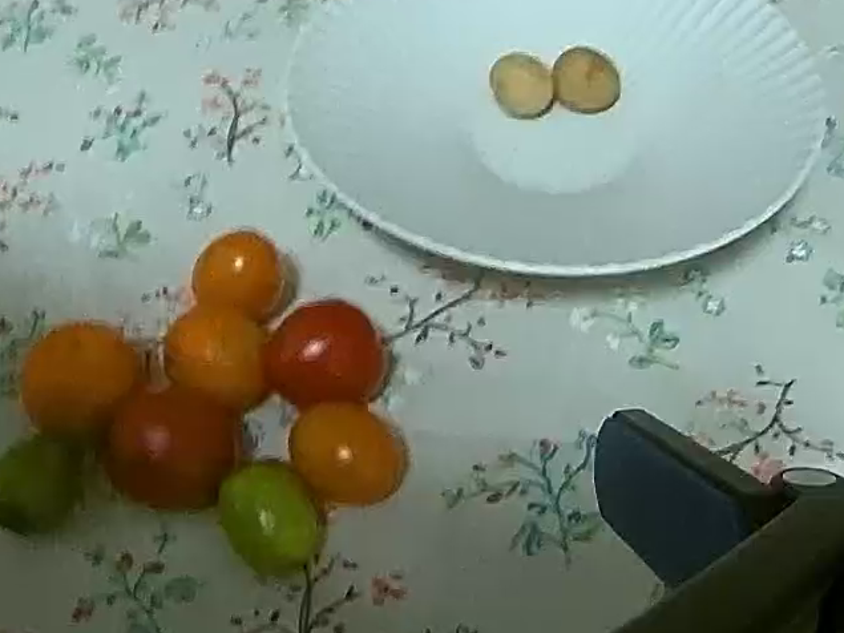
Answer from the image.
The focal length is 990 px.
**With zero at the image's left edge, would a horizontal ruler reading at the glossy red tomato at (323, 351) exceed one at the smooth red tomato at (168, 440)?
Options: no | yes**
yes

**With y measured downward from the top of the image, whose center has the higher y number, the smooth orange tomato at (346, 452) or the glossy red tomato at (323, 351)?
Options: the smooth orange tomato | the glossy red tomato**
the smooth orange tomato

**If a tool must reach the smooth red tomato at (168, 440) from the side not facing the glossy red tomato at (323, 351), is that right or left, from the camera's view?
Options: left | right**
left

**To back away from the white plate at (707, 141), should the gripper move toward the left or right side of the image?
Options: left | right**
left

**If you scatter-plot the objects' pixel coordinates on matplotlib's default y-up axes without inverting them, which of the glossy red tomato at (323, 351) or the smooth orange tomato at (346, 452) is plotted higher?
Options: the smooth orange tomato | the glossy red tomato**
the smooth orange tomato

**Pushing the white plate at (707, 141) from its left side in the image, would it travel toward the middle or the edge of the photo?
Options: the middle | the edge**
the edge

